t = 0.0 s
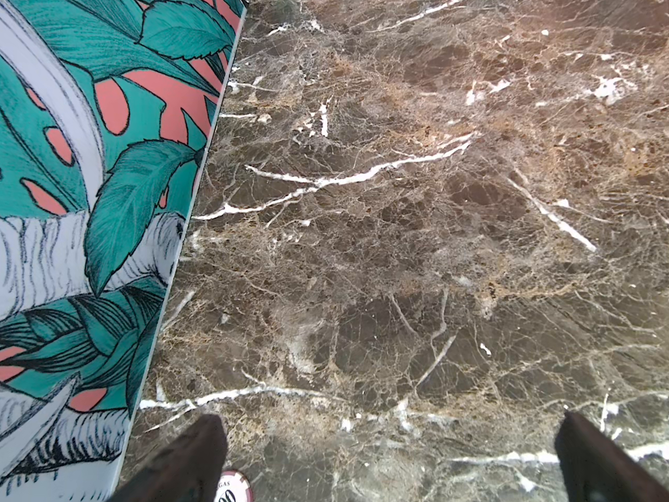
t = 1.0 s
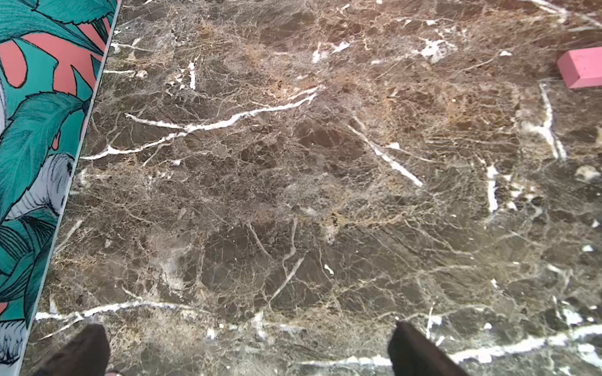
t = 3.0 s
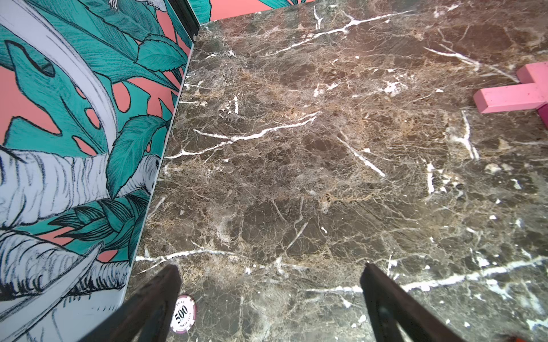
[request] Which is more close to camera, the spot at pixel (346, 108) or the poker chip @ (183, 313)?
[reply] the poker chip @ (183, 313)
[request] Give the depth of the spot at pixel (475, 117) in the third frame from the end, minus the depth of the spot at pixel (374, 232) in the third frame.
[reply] 2.4 inches
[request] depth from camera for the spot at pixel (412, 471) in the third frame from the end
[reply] 9.4 inches
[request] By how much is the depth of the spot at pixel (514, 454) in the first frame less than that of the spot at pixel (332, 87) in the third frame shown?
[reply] 4.5 inches
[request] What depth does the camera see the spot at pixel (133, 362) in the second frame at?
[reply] 9.7 inches
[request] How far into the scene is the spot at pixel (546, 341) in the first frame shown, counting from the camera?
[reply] 9.1 inches
